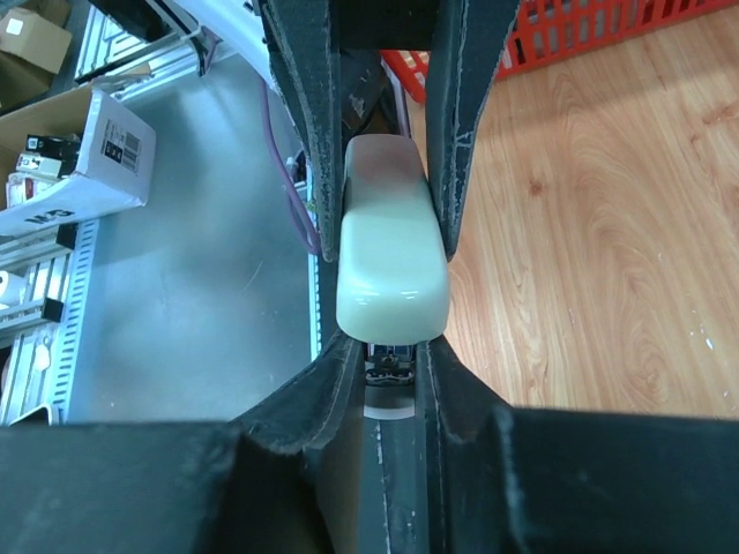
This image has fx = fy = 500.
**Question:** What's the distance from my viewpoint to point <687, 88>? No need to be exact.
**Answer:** About 0.45 m from the camera.

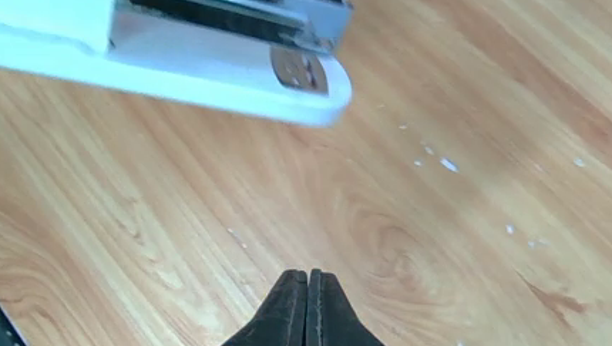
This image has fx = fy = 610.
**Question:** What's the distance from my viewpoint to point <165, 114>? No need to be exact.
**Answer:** About 0.31 m from the camera.

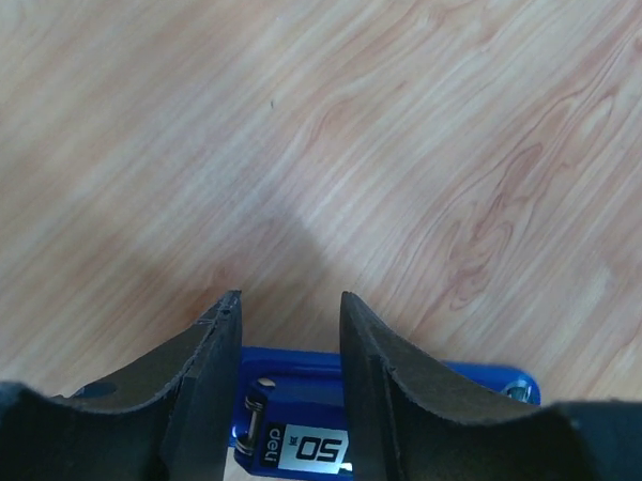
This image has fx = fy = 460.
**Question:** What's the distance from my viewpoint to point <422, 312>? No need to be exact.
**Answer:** About 0.19 m from the camera.

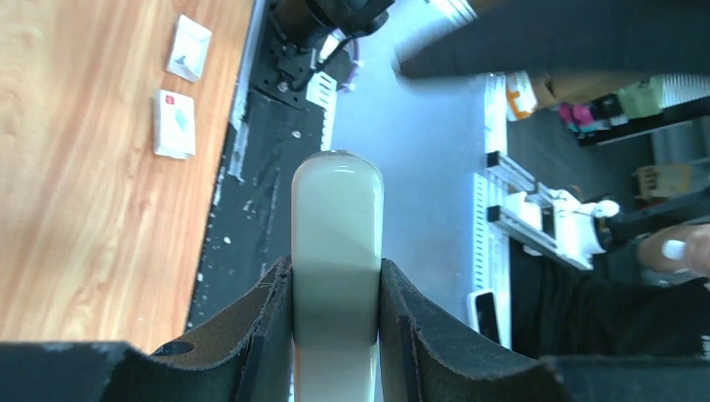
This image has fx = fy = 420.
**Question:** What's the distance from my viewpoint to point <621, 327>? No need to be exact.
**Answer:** About 0.91 m from the camera.

